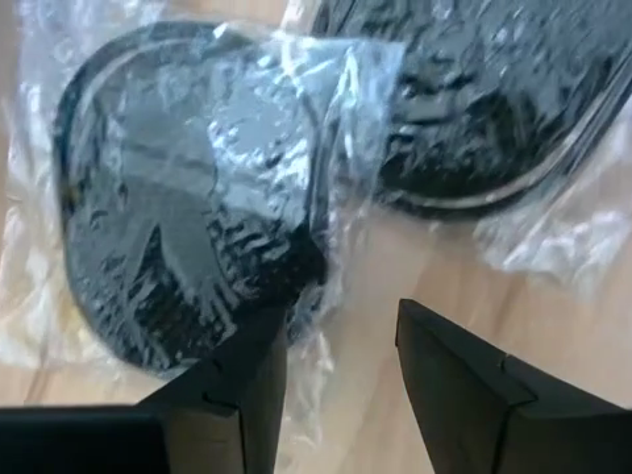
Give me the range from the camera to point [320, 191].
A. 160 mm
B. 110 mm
B.
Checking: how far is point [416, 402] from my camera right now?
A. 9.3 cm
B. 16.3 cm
A.
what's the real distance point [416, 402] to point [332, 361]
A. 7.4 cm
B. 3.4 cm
B.
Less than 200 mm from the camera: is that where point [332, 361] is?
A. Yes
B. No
A.
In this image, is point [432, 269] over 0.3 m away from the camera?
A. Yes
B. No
B.
